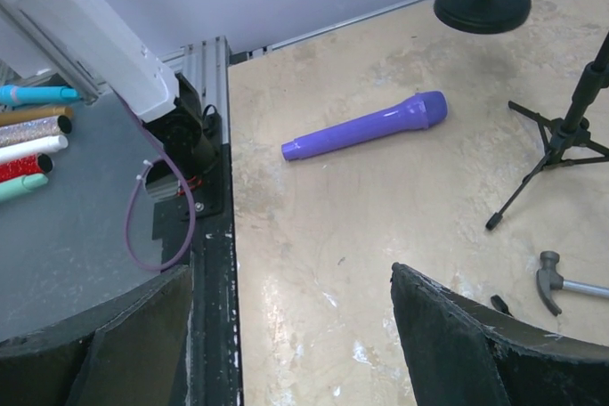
> How deep is the purple microphone at pixel (419, 112) relative to the fingertips, in the gripper's pointing direction in cm? Roughly is fine. Write numbers in words.
Thirty-six centimetres.
> How far forward of the tool tip is the hammer at pixel (550, 281), along the tool axis in cm? Roughly is fine. Write numbers in words.
Thirteen centimetres.
> For alignment with the purple microphone at pixel (419, 112), is a left correction of the hand required?
No.
> Compute the lateral displacement of the hammer at pixel (550, 281) from the center of the fingertips. (Unit: cm) Roughly is fine. Write numbers in words.
Twenty-seven centimetres to the right.
